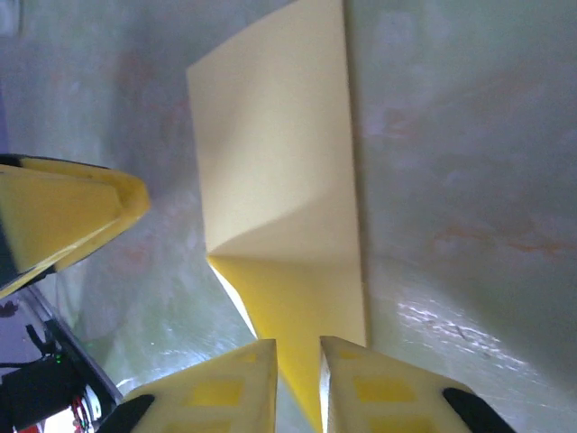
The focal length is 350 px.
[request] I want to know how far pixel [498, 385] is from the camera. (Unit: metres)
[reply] 0.100
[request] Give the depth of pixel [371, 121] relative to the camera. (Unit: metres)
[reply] 0.115
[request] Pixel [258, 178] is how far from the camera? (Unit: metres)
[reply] 0.156
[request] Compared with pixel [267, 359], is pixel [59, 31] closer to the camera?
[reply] no
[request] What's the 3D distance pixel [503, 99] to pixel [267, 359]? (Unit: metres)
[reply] 0.088
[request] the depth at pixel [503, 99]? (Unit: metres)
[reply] 0.090
